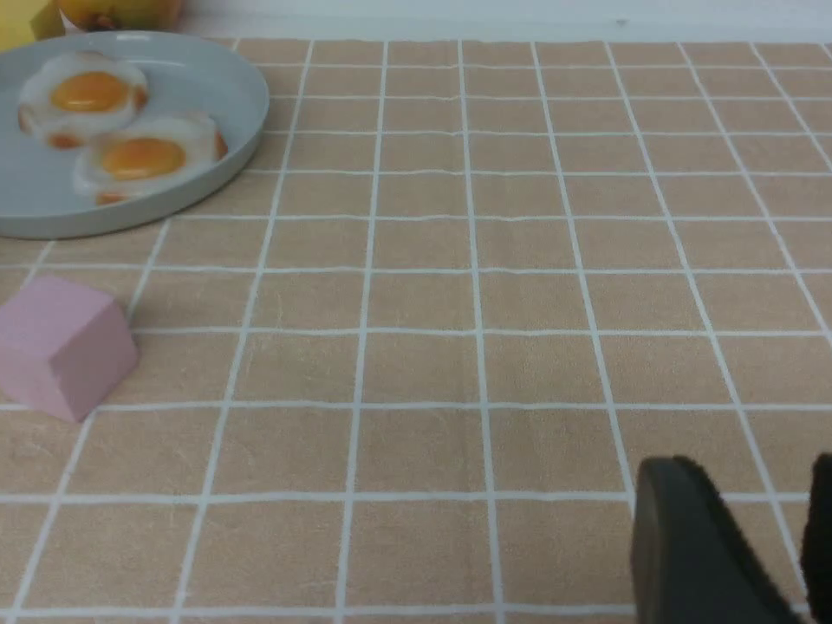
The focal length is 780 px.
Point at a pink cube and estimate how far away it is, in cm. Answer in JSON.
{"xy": [55, 343], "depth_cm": 26.6}
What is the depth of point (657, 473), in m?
0.10
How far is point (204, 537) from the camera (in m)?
0.25
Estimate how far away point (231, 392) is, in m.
0.30
